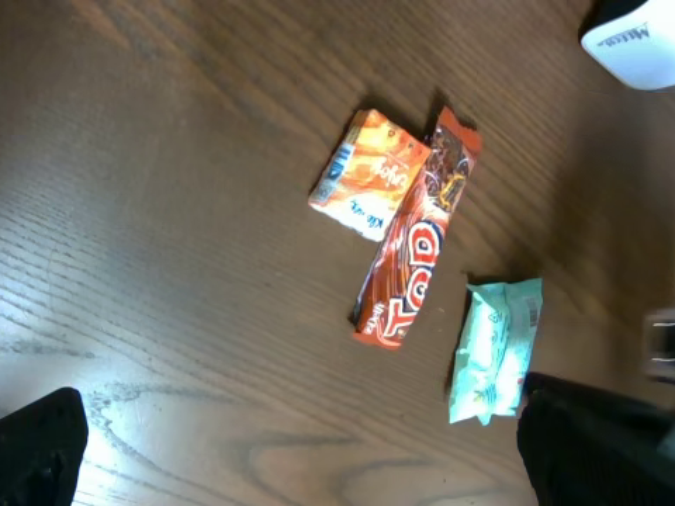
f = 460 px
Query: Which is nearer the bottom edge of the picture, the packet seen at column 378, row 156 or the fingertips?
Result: the fingertips
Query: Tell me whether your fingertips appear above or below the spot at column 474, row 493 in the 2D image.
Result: above
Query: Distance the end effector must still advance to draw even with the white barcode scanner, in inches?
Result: approx. 10.8in
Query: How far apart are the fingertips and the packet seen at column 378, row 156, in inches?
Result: approx. 8.9in
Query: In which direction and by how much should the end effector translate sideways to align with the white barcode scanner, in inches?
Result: right: 9.7in
